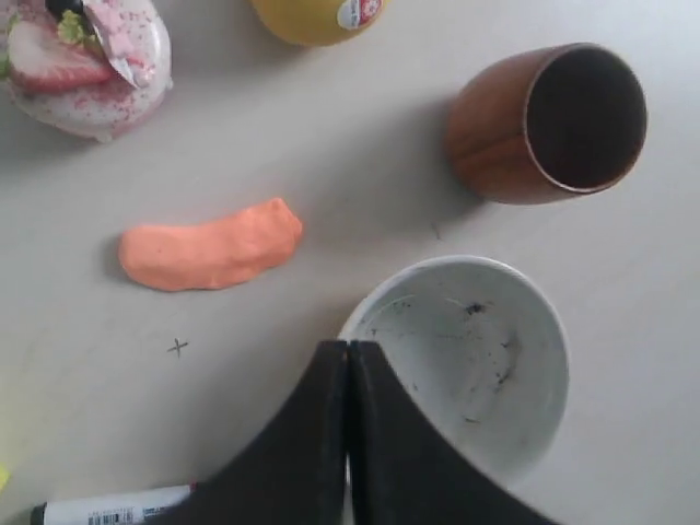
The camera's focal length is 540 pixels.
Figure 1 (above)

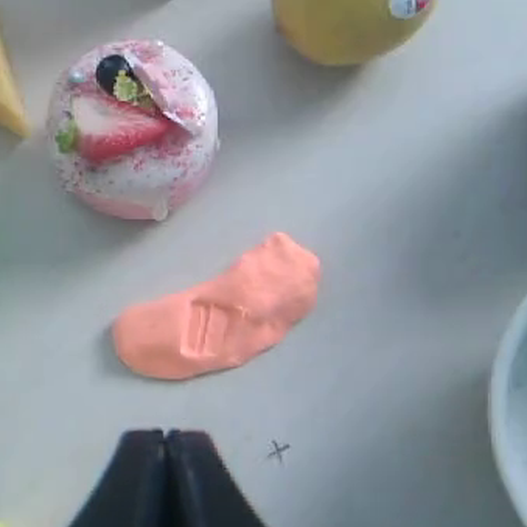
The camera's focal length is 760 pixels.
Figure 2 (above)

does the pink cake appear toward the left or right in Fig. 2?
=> Left.
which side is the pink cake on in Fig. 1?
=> Left.
